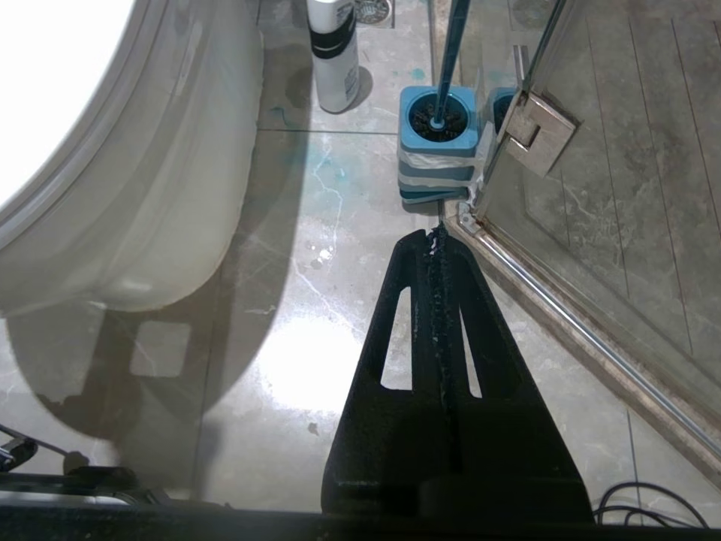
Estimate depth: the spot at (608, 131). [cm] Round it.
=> The depth is 39 centimetres.
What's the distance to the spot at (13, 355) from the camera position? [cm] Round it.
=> Approximately 71 centimetres.
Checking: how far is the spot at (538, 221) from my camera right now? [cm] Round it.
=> Depth: 58 centimetres.
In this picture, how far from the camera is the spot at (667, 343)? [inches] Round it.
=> I'd say 22 inches.
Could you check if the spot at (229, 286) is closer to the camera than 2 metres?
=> yes
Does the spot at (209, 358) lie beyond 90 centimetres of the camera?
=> no
